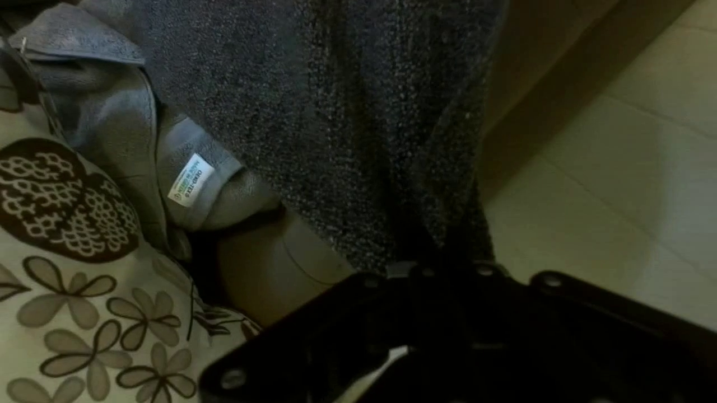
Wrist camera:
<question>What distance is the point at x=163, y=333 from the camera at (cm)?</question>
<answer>Estimated at 32.0 centimeters.</answer>
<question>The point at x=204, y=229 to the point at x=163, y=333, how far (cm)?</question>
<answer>Estimated: 12.8 centimeters.</answer>
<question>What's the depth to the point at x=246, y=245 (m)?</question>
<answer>It's 0.453 meters away.</answer>
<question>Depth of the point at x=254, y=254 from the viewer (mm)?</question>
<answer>Its depth is about 444 millimeters.</answer>
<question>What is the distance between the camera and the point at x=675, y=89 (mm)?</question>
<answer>Estimated at 355 millimeters.</answer>
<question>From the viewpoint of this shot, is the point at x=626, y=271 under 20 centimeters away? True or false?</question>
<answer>false</answer>
